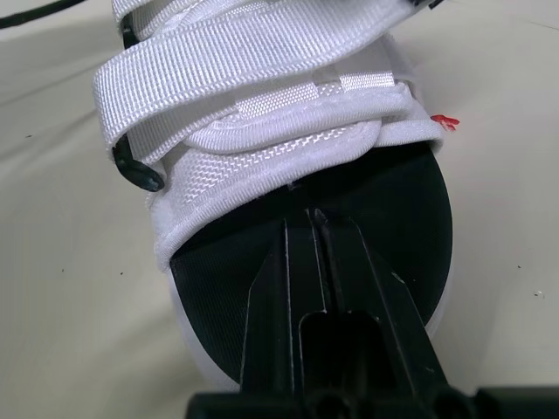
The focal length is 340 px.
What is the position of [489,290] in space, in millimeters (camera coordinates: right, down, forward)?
(61, 23, 100)

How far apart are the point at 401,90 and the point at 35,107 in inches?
7.85

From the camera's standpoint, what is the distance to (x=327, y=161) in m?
0.090

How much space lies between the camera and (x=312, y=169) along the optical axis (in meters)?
0.090

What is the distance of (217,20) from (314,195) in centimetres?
5.5

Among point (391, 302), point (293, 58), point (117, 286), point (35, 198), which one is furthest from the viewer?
point (35, 198)

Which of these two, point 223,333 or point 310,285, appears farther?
point 223,333

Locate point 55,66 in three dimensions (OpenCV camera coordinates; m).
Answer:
(-0.145, -0.093, 0.220)

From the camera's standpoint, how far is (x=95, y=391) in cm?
9.5

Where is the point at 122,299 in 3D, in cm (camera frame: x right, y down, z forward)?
(-5.1, 2.9, 11.1)

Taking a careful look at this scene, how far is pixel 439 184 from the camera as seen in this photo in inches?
4.29

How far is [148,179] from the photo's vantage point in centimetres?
9.8

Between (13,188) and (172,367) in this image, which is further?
(13,188)

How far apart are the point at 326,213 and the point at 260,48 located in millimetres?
45

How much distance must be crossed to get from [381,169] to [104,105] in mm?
81

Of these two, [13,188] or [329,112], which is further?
[13,188]

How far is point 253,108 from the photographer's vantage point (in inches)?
3.53

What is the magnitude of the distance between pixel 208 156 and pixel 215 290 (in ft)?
0.122

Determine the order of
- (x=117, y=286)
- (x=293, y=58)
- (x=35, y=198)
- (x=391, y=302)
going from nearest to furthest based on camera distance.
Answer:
(x=391, y=302)
(x=293, y=58)
(x=117, y=286)
(x=35, y=198)

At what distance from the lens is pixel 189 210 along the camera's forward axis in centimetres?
9.3

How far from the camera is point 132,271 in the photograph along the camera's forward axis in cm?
11.7

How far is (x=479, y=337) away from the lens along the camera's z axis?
0.093 meters

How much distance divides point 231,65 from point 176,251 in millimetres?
54
